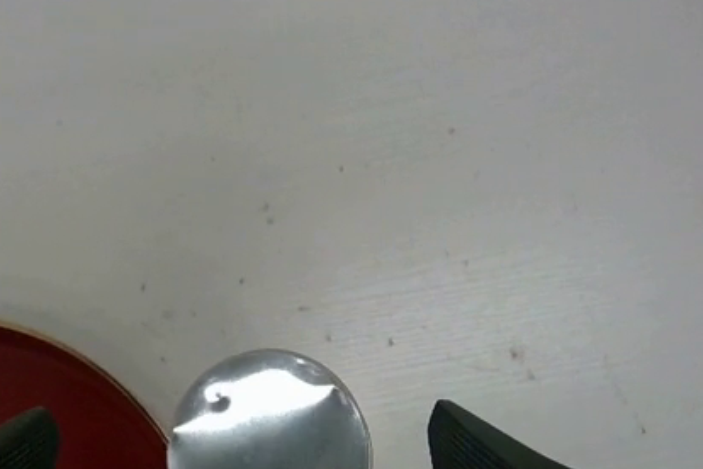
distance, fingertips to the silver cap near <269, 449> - 4 cm
